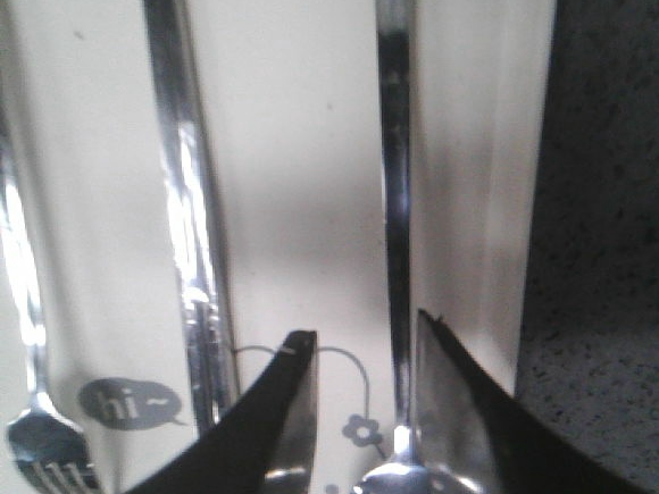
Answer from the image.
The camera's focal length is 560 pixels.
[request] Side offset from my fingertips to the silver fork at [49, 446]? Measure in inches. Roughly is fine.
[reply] left by 4
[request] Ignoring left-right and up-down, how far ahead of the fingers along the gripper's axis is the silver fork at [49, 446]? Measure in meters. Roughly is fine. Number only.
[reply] 0.03
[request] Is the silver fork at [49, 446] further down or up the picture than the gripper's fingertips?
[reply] down
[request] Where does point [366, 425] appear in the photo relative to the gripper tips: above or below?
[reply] below
